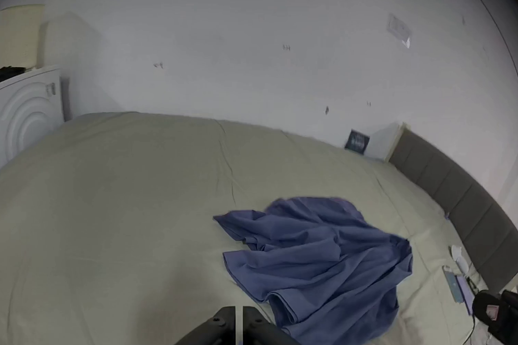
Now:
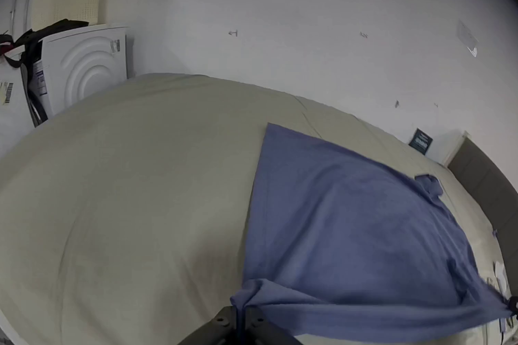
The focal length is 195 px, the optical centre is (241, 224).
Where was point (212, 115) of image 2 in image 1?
[124, 164]
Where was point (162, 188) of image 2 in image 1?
[71, 254]
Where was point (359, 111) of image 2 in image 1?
[289, 125]
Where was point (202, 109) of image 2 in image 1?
[116, 158]
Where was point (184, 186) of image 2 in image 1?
[87, 250]
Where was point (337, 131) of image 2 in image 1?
[256, 154]
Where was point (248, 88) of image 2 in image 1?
[172, 121]
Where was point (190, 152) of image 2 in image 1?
[96, 211]
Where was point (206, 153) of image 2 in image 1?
[109, 211]
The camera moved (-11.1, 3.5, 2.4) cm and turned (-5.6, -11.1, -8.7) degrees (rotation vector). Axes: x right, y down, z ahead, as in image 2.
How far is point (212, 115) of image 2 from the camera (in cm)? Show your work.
Same point in image 1: (124, 164)
Lens distortion: too large to triangulate
Estimated depth ≈ 43.0 cm
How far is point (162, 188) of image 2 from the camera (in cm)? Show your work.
Same point in image 1: (71, 254)
Lens distortion: too large to triangulate
Estimated depth ≈ 25.6 cm
